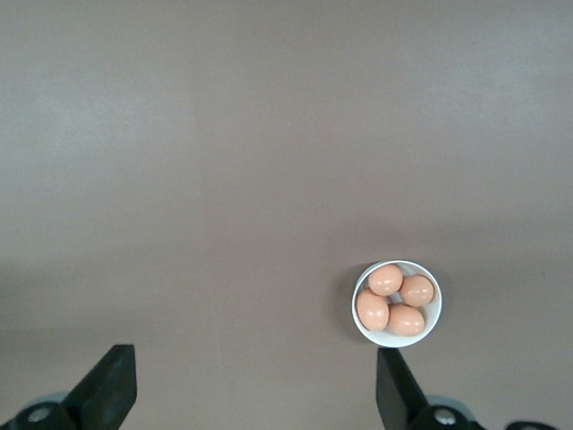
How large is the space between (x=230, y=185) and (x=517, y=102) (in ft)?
1.31

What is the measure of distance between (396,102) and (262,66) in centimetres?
18.2

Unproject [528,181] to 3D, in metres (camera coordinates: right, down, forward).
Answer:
(0.332, -0.047, 0.556)

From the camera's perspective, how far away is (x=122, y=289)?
0.57 metres

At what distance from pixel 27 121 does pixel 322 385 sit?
543 millimetres

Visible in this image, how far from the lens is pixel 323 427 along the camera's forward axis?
0.60m

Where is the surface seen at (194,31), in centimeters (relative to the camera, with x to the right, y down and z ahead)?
(-11.8, -23.6, 52.1)

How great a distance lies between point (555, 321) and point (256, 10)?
0.60 meters

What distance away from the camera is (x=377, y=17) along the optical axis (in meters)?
0.52

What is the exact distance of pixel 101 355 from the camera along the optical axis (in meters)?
0.58

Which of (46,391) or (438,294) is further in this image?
(46,391)

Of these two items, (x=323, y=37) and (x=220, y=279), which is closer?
(x=323, y=37)

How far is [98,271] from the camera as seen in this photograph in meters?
0.56

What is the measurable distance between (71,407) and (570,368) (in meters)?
0.70

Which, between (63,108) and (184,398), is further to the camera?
(184,398)

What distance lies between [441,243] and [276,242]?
9.00 inches

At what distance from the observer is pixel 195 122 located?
538mm

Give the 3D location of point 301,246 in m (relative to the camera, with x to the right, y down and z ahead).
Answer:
(0.021, 0.043, 0.565)

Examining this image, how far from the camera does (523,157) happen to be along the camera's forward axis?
55.1 centimetres

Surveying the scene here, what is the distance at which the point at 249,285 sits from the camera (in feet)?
1.88

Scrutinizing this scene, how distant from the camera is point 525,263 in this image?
57.3 cm
